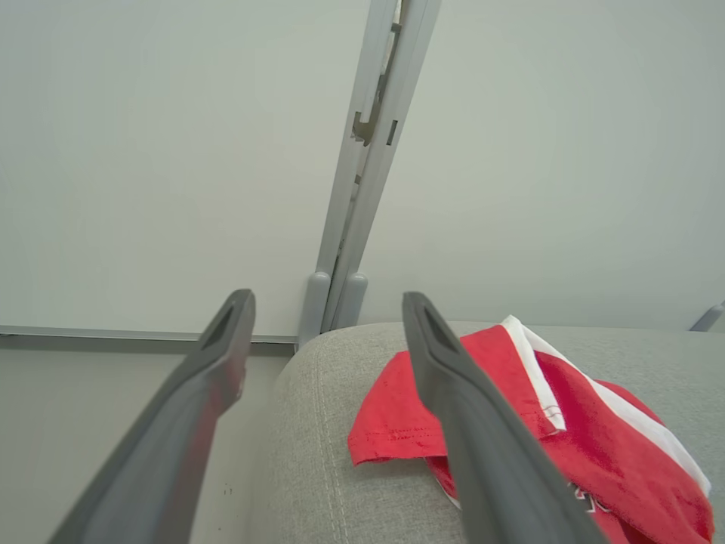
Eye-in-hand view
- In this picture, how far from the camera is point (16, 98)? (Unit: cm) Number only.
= 38.4
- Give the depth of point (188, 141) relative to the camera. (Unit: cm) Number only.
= 47.0
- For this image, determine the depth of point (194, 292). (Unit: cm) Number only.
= 60.6
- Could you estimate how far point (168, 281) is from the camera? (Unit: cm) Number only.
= 58.1
